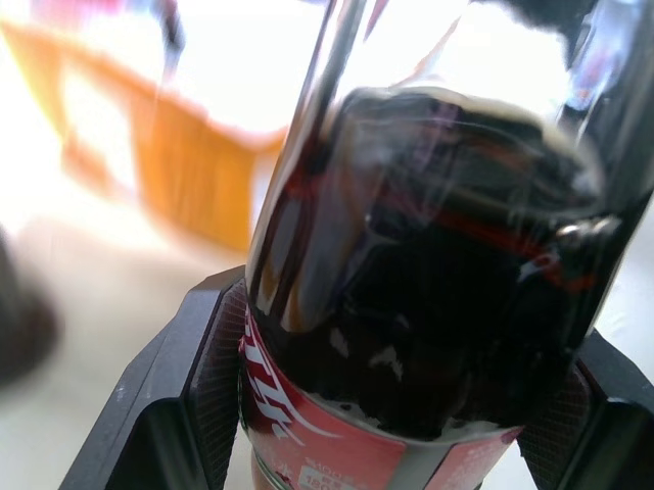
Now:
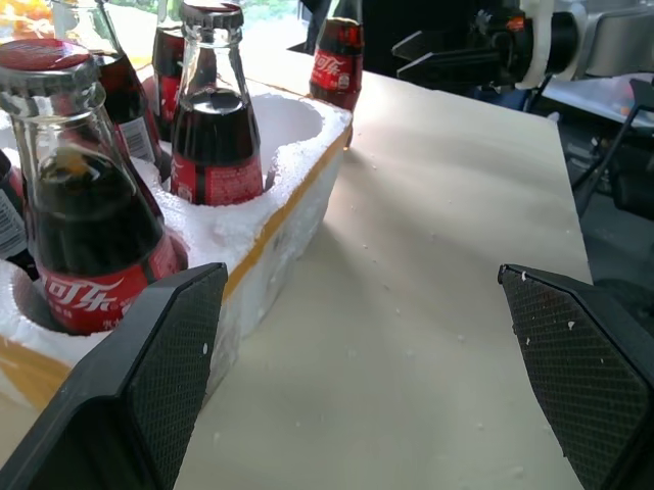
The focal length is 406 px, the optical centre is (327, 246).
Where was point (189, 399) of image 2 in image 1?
on the gripper
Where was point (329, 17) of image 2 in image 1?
out of view
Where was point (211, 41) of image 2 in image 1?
out of view
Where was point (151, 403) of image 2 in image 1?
on the gripper
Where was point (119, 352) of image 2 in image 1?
on the gripper
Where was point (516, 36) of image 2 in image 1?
out of view
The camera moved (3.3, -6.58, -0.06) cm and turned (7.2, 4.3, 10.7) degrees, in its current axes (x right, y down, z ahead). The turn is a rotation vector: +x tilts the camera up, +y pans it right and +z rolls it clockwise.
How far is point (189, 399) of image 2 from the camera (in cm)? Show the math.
Same point in image 1: it moves with the camera, so can't triangulate
Depth by eye ≈ 7.6 cm
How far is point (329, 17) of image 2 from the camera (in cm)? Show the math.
Same point in image 1: out of view, so can't triangulate
Depth by eye ≈ 38.3 cm
